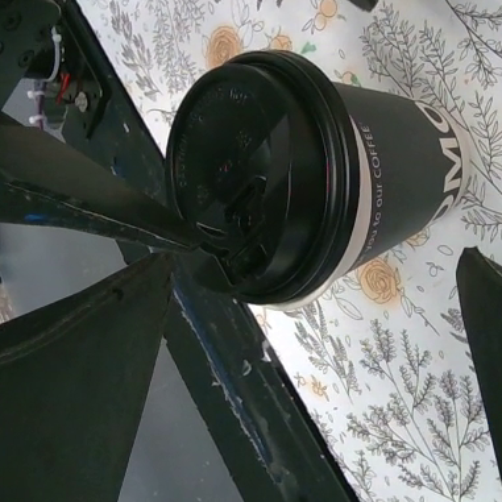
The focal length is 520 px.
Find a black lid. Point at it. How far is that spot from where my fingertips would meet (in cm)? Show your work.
Where the fingertips would meet: pixel (314, 264), depth ≈ 14.9 cm
Black lid: pixel (258, 185), depth ≈ 16.9 cm
Ahead = object depth − fingertip depth = 16.9 − 14.9 = 2.0 cm
Right of the fingertips ≈ -1.8 cm
Down from the fingertips ≈ -2.3 cm
Straight-line distance = √(ahead² + right² + down²) = √(2.0² + (-1.8)² + (-2.3)²) = 3.5 cm
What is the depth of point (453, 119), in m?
0.250
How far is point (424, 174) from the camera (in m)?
0.203
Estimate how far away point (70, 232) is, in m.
0.587
